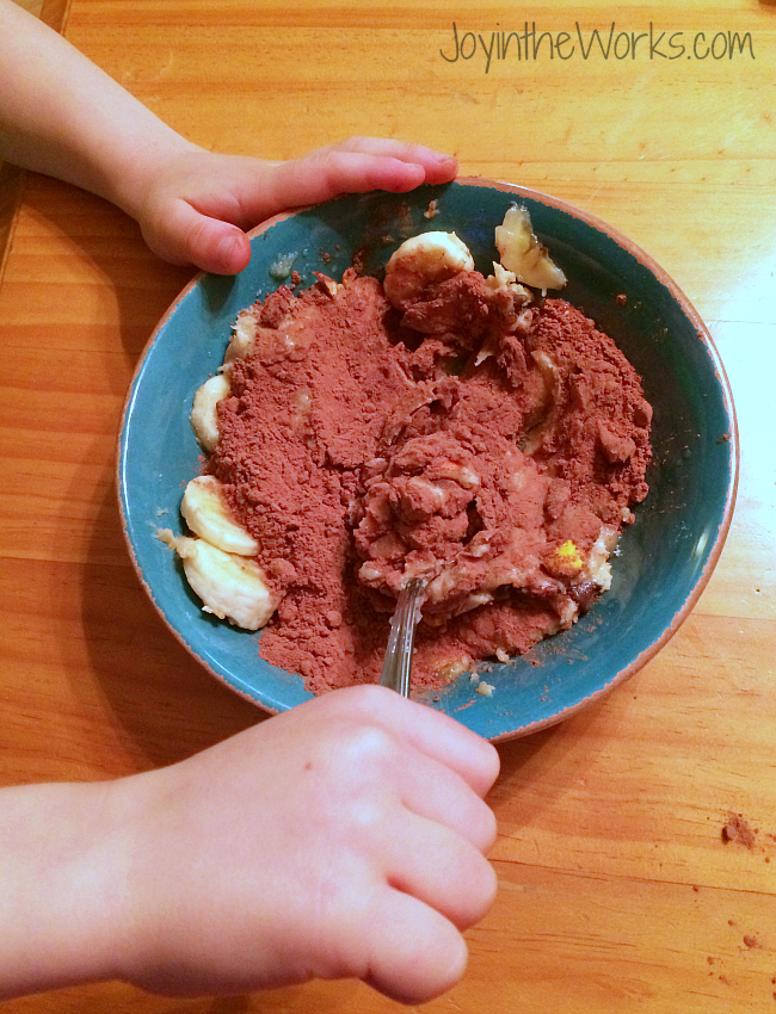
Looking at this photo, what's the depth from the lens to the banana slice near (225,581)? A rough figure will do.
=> 23 cm.
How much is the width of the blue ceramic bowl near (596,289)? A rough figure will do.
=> 17 cm.
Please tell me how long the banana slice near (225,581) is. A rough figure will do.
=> 4 cm.
